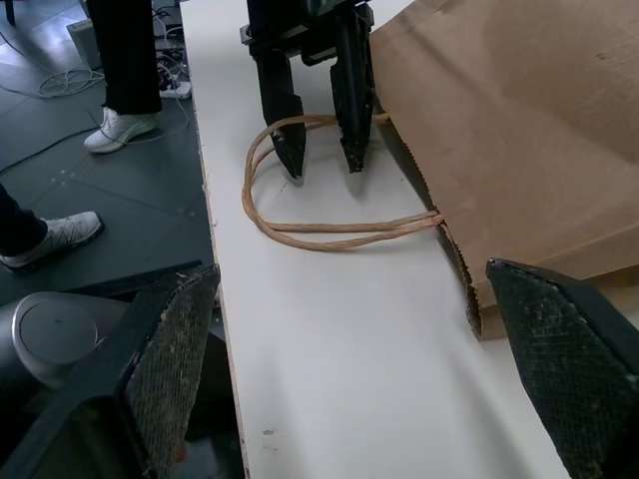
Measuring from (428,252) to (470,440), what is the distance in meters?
0.087

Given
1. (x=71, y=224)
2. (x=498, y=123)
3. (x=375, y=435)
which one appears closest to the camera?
(x=375, y=435)

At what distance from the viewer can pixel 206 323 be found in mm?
93

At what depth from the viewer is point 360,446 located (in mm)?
148

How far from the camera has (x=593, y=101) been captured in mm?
168

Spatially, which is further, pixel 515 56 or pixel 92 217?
pixel 92 217

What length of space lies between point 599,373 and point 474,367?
0.357 ft

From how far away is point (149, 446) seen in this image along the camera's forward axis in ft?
0.206

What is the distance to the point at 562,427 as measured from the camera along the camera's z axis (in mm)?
72

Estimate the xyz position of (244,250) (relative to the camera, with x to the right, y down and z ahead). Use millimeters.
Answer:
(-37, 7, 207)

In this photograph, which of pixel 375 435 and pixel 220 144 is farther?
pixel 220 144

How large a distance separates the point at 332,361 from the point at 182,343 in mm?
102

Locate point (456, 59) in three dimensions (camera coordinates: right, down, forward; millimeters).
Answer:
(83, -105, 230)

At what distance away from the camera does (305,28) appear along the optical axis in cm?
22.3

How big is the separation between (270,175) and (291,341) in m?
0.108

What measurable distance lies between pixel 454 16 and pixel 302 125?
115mm

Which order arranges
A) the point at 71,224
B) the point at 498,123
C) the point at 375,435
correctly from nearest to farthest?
the point at 375,435, the point at 498,123, the point at 71,224

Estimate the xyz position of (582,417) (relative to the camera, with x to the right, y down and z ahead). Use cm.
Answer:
(4.6, 3.1, 6.7)

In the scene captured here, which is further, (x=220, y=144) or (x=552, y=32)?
(x=220, y=144)

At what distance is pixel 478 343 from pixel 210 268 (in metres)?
0.127

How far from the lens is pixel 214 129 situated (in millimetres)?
269

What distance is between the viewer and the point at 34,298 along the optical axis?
32.4 cm

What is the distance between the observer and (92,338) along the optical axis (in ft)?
1.039
